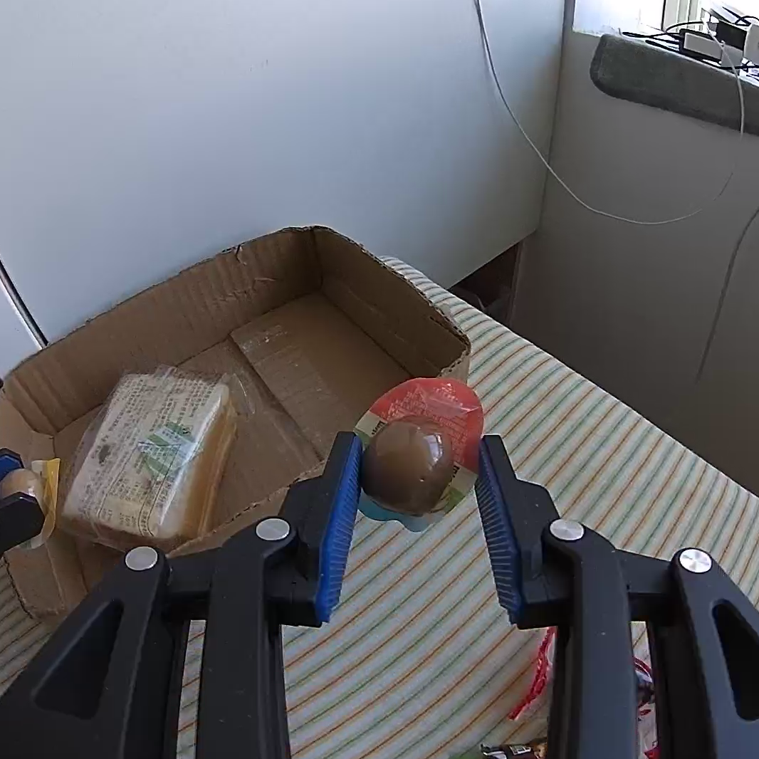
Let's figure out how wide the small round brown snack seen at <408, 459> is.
About 0.9 in.

